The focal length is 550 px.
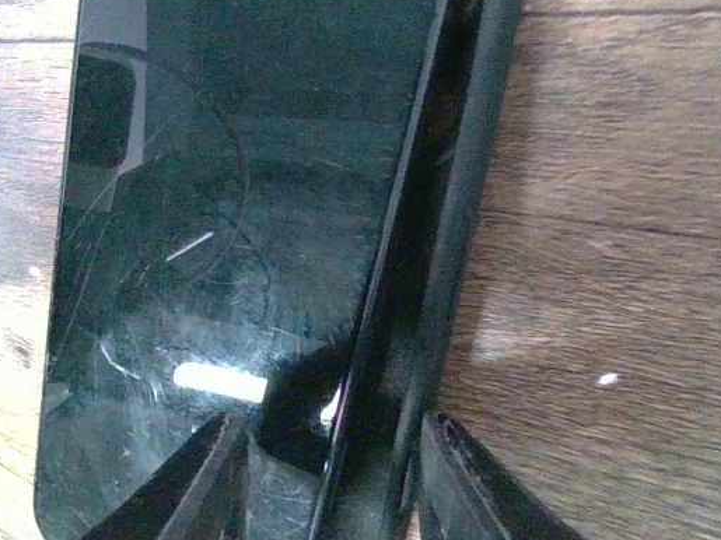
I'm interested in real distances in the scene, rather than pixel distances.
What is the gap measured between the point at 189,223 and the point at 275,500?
0.167 ft

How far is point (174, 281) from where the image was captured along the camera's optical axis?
0.100 metres

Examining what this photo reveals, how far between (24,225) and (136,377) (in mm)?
77

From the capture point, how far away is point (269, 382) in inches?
3.66

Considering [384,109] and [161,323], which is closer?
[384,109]

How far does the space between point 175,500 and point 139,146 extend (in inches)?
2.59

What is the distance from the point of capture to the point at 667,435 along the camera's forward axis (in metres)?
0.087

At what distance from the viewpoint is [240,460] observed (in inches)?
3.51

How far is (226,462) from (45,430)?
7.1 cm

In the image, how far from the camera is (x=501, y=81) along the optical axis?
0.080 meters

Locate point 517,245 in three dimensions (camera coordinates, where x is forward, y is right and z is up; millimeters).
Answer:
(91, 26, 4)

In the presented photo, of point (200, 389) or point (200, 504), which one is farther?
point (200, 389)

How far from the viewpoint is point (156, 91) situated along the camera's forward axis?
0.097 meters

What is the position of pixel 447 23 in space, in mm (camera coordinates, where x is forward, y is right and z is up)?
(75, 12, 34)

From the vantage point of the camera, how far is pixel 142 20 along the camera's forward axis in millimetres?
97

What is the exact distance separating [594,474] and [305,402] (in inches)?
1.91

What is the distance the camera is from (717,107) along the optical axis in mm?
76

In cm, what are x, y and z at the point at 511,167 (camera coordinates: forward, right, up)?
(8.9, 2.4, 1.7)

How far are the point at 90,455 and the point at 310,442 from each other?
0.058 meters

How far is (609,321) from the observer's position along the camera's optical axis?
3.44 inches
